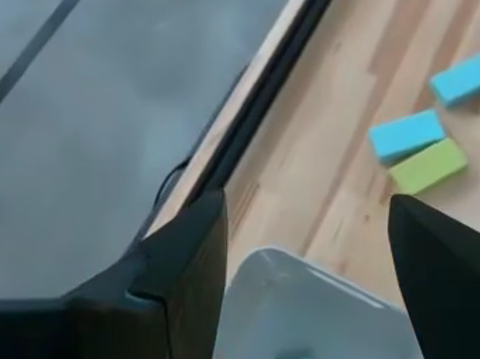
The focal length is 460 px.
Is the green block at [439, 161] less than 10 millimeters wide from edge to edge?
Answer: No.
Which horizontal direction must the green block at [439, 161] itself travel to be centred in the picture?
Answer: Left.
